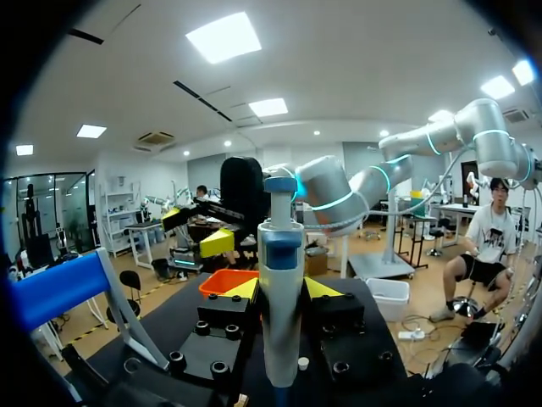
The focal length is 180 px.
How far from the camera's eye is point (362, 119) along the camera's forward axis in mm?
3217

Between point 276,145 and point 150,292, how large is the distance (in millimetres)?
4788

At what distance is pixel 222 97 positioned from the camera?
88.67 inches

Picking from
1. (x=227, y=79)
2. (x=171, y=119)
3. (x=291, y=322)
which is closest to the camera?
(x=291, y=322)

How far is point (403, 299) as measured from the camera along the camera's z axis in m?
1.006

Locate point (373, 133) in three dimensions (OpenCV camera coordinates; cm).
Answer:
(244.2, -203.0, 390.8)

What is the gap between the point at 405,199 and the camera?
13.650 ft

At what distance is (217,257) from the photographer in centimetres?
284.0

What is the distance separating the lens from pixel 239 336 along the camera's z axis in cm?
6.3

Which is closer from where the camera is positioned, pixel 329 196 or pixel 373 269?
pixel 329 196

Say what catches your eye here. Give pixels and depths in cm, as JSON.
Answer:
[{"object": "pipette", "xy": [279, 292], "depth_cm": 9.1}]

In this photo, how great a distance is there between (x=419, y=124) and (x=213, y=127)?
15.812 feet

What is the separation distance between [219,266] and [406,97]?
13.573 ft

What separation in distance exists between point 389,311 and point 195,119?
3952mm

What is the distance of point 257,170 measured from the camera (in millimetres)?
277

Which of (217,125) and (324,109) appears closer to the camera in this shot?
(324,109)

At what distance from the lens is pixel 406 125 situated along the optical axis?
303.4 centimetres

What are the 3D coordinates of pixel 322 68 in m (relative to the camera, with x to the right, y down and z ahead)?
(0.538, -1.790, 1.672)
